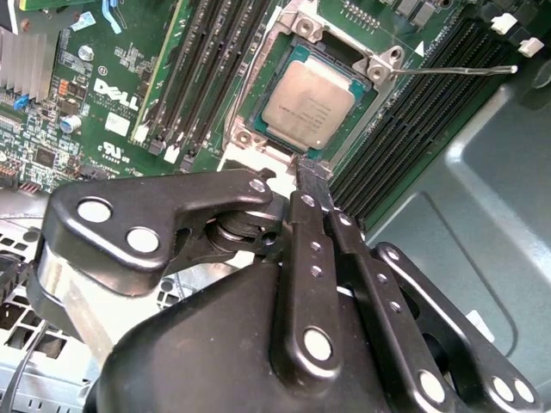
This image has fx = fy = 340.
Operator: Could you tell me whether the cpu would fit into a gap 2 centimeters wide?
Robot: nope
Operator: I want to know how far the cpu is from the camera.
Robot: Roughly 19.2 centimeters.
